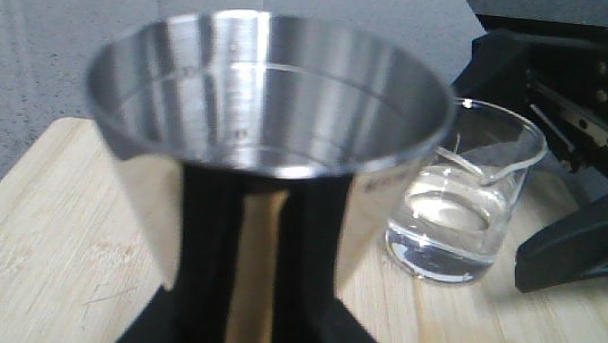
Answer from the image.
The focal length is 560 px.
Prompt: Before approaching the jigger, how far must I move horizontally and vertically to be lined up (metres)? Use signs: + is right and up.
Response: [+0.004, +0.039]

